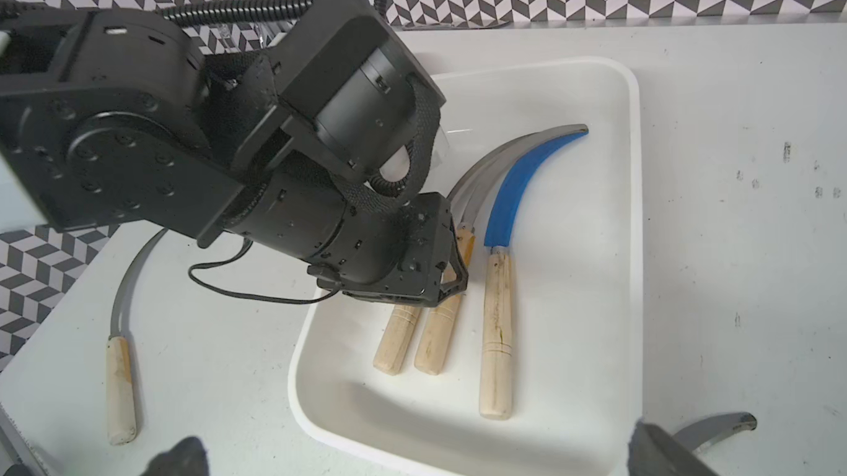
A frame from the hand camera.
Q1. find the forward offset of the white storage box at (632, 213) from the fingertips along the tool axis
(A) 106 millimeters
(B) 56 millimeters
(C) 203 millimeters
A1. (C) 203 millimeters

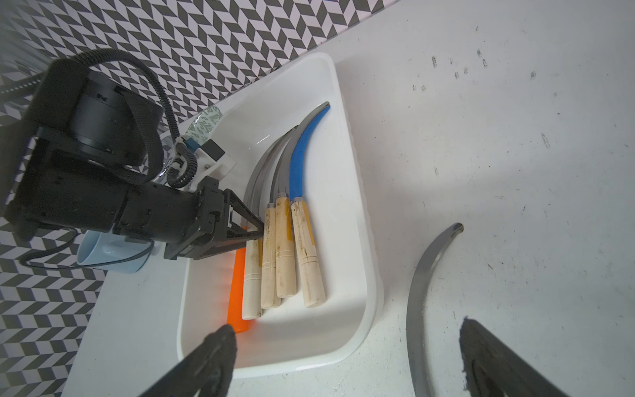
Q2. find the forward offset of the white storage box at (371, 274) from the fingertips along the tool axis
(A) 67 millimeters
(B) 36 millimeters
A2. (A) 67 millimeters

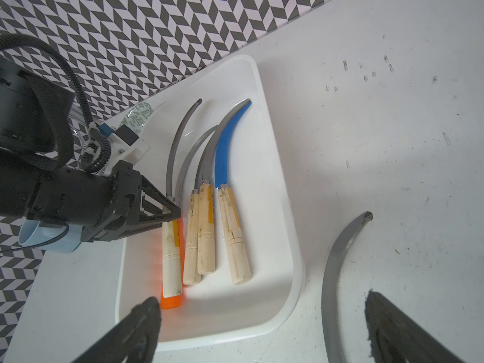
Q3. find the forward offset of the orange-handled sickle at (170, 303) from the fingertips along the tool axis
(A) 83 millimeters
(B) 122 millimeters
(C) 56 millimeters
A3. (B) 122 millimeters

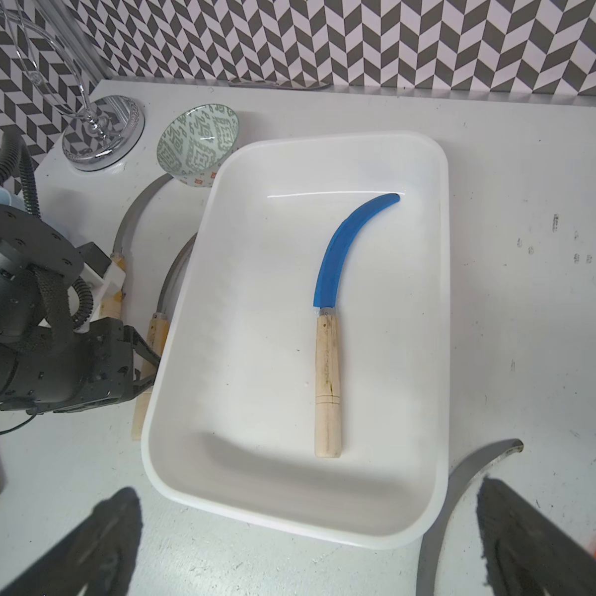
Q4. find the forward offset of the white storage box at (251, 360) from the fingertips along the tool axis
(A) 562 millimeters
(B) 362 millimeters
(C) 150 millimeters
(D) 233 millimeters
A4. (D) 233 millimeters

